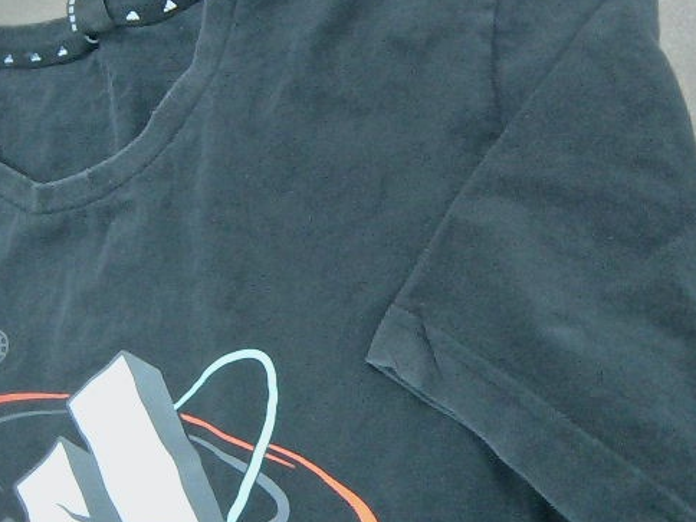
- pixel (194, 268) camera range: 11.8 inches
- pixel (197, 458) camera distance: 11.3 inches
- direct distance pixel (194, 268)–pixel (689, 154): 8.0 inches
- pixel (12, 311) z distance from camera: 13.2 inches
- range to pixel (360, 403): 10.5 inches
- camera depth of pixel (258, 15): 12.1 inches
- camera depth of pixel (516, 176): 9.7 inches
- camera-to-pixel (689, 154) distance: 9.1 inches
